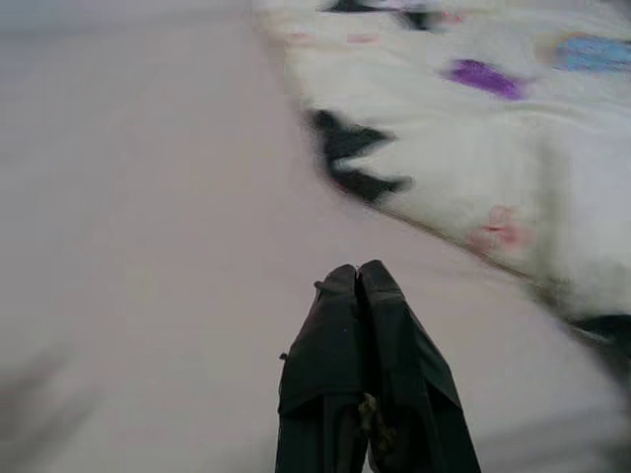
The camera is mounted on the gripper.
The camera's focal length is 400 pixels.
[request] Along the viewing direction, how far away is the cream cartoon-print blanket near column 513, row 159?
[reply] ~0.403 m.
[request] Compute the norm of the vector from the cream cartoon-print blanket near column 513, row 159 to the point at column 529, row 306.
[reply] ~0.148 m.
[request] I need the actual distance from the point at column 505, row 338 to the point at column 279, row 203, not the on-screen one.
[reply] ~0.268 m.
[request] The point at column 456, row 69 from the point at column 573, row 263, distance?
[reply] ~0.332 m.
[request] Compared to the point at column 279, row 203, how much farther from the lens is the point at column 456, row 69?
[reply] ~0.089 m.
